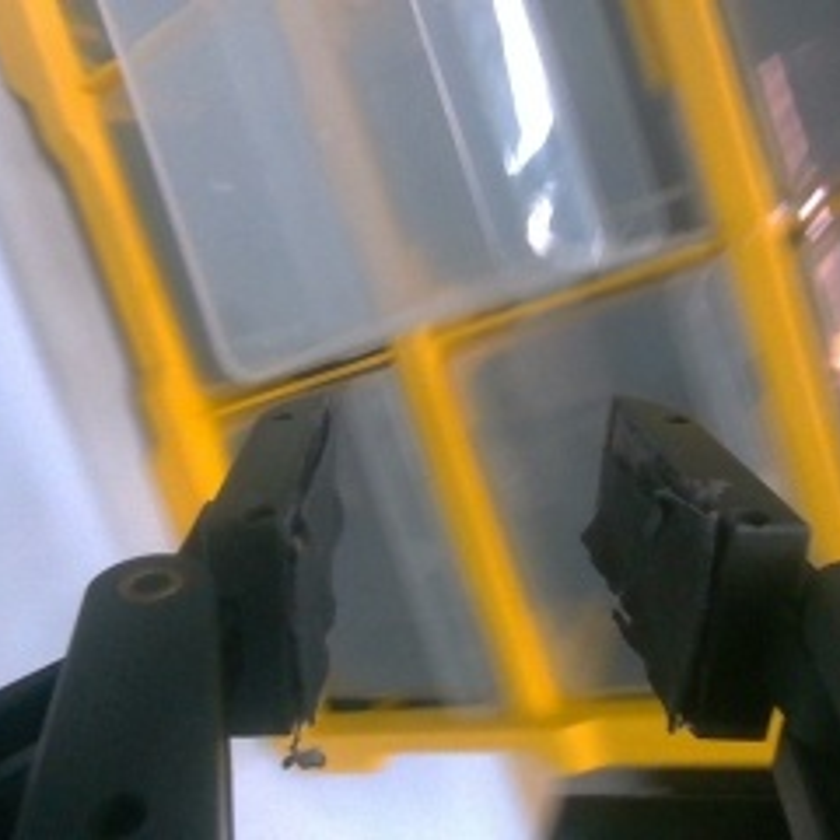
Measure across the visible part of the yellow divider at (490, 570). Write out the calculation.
Actual size ≈ 12.2 cm
Endpoints: (411, 338), (541, 716)
Size in the image = √((541 − 411)² + (716 − 338)²) = 400 px
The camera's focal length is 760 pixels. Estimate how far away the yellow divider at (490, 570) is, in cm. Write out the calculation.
Depth = focal length × actual size ÷ size in the image = 760 × 12.2 ÷ 400 = 23.2 cm
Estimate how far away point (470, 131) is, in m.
0.208
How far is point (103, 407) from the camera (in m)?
0.269
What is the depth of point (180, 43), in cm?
23.8
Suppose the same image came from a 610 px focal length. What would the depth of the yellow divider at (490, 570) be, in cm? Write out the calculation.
Depth = focal length × actual size ÷ size in the image = 610 × 12.2 ÷ 400 = 18.6 cm
